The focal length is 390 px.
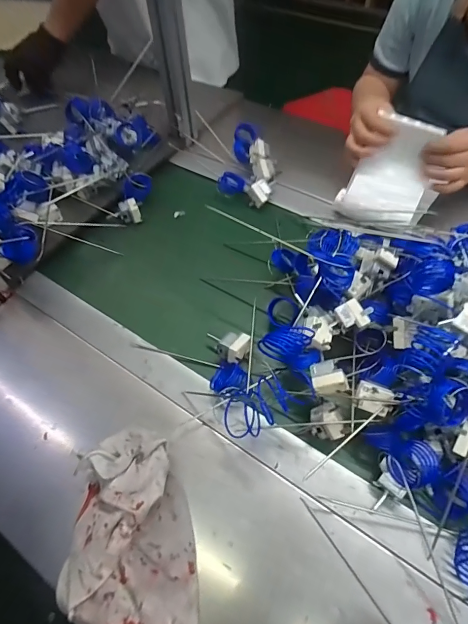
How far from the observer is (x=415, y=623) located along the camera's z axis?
36.0 centimetres

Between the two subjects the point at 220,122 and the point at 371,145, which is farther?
the point at 220,122

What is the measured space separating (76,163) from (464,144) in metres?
0.613

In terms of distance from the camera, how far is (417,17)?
0.664m

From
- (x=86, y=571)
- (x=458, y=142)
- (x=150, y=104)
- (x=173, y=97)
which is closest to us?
(x=86, y=571)

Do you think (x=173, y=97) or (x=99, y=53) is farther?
(x=99, y=53)

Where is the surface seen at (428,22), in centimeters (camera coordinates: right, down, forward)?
(33.1, -49.3, 65.9)

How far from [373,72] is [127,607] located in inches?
37.15

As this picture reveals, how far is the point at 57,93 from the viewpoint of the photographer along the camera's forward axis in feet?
3.162

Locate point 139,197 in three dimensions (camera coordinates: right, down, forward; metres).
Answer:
(-0.171, -0.207, 0.701)

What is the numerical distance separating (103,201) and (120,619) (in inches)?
23.74

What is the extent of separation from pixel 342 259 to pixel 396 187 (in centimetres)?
20.9

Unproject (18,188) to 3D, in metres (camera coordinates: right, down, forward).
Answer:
(-0.333, -0.191, 0.598)

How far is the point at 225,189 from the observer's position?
698mm

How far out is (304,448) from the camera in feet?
1.499

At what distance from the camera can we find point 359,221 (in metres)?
0.627

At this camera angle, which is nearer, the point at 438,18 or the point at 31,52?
the point at 438,18

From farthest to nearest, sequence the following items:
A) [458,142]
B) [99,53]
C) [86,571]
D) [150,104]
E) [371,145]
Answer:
[99,53]
[150,104]
[371,145]
[458,142]
[86,571]

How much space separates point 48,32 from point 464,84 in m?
0.867

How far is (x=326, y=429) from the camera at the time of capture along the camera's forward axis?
44.1 cm

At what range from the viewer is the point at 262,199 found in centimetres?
67.8

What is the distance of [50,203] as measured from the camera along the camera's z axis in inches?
25.31

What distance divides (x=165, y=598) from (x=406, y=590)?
0.765ft
